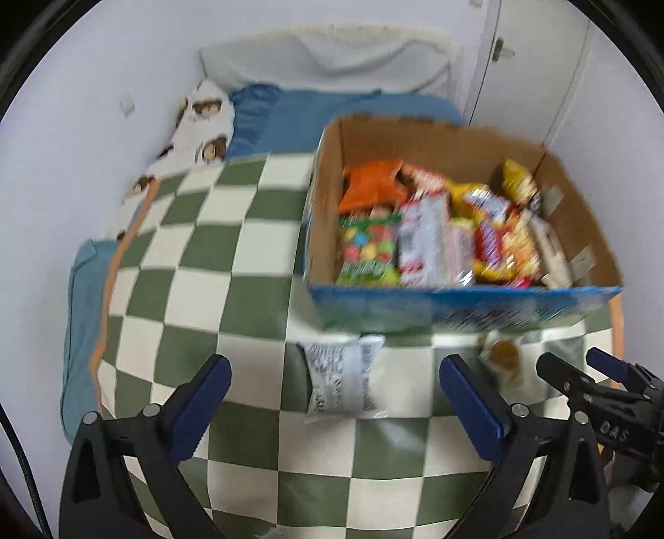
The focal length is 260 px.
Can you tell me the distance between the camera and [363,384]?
236 mm

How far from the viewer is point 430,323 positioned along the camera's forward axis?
214 millimetres

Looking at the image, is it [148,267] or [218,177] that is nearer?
[148,267]

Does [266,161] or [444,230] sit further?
[266,161]

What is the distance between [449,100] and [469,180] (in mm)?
1322

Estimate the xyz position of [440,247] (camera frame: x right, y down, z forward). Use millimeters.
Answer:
(104, -32, 232)

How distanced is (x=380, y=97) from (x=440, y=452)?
4.934 feet

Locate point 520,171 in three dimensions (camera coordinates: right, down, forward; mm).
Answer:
(270, -158, 272)

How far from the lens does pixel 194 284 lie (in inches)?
10.88

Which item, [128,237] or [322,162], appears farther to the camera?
[128,237]

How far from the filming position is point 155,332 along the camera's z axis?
0.247 m

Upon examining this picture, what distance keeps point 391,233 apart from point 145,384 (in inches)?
13.00

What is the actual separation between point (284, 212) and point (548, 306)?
1.045 ft

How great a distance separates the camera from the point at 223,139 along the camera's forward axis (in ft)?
3.063

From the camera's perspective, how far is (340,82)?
3.743 ft

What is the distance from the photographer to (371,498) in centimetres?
19.0

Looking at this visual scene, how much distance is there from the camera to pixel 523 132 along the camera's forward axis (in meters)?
1.308
